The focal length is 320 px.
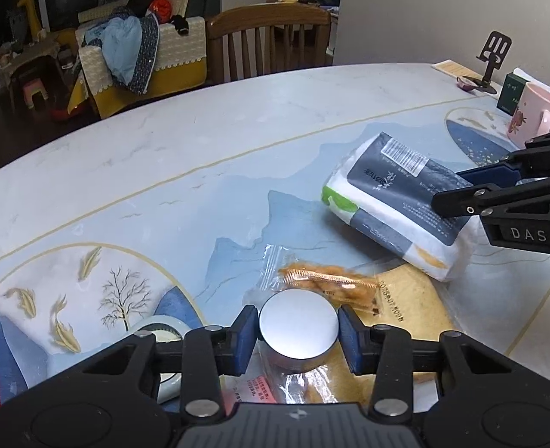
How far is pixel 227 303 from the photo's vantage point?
0.695 ft

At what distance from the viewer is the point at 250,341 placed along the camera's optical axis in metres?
0.123

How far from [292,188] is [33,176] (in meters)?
0.316

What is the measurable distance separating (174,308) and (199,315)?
0.75 inches

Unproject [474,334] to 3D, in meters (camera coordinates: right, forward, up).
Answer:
(0.143, 0.190, -0.079)

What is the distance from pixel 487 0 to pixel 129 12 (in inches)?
75.10

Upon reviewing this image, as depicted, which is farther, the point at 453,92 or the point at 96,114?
the point at 96,114

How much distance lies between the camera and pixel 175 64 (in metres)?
1.574

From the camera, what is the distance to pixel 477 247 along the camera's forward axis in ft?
0.805

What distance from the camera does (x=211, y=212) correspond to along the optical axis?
0.887ft

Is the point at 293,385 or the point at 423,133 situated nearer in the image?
the point at 293,385

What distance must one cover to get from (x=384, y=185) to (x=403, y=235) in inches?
1.45

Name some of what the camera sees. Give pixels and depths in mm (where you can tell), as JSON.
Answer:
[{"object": "round silver tin", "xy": [299, 328], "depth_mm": 141}, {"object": "pink mug", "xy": [537, 114], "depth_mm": 319}, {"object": "tissue pack", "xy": [403, 202], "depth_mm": 207}, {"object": "table", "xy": [197, 129], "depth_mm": 361}, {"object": "clear snack wrapper", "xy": [325, 280]}, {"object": "counter", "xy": [163, 155], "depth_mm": 328}]

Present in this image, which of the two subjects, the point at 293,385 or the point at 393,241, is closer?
the point at 293,385

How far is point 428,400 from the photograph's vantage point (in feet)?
0.518

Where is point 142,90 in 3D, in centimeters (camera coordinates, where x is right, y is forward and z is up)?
(-69.0, 147.1, 68.8)

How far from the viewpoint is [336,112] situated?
395 millimetres

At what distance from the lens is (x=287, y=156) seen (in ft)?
1.066
